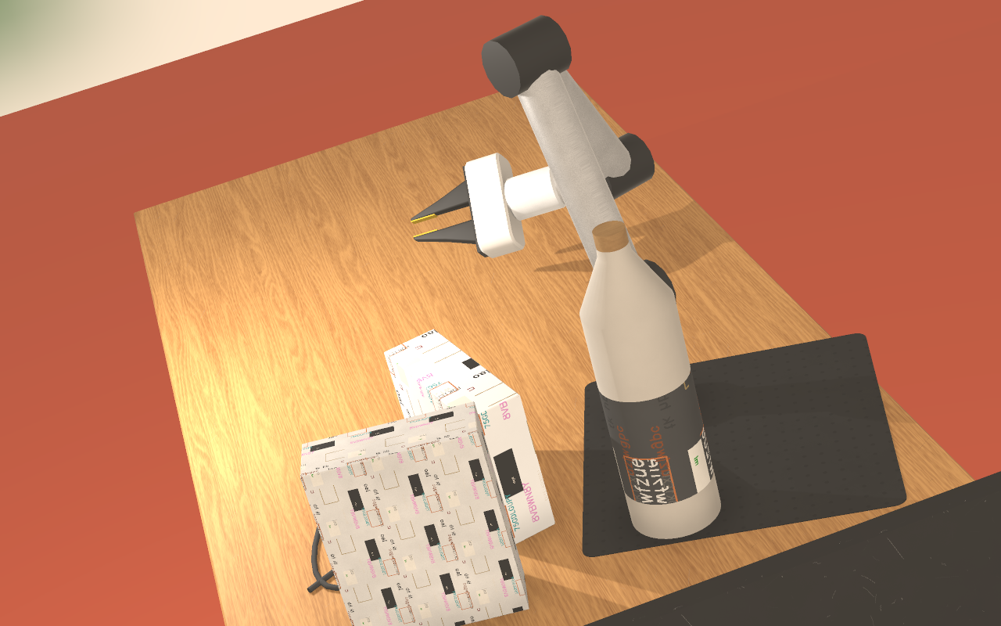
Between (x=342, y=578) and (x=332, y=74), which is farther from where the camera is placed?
(x=332, y=74)

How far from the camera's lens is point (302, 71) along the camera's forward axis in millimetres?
5722

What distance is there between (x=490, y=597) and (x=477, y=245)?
59.1cm

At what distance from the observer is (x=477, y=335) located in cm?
220.3

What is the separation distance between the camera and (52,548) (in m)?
3.59

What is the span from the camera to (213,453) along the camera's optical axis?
2108 mm

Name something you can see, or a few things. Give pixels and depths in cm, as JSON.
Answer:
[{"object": "bottle", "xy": [647, 391], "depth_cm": 167.4}]

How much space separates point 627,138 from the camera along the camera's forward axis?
7.033 ft

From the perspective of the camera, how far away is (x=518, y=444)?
176.7 centimetres

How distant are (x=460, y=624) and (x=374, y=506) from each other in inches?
6.02

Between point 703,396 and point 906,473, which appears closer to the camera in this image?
point 906,473

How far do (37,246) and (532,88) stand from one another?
340.6 centimetres

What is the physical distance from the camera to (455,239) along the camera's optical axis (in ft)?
7.22

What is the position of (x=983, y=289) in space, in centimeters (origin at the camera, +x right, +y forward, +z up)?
(94.0, 359.5, 4.6)

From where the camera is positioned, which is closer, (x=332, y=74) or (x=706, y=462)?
(x=706, y=462)

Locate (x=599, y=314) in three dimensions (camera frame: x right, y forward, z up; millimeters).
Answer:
(89, 1653, -2)

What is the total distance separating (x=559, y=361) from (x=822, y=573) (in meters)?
0.86

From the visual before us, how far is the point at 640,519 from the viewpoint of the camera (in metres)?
1.76
